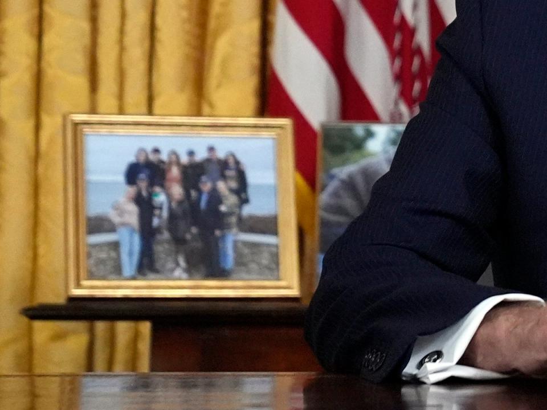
* **measured depth of the gold picture frame @ (178, 134) (feet):** 6.6
* **the gold picture frame @ (178, 134) width (real) (feet):** 1.0
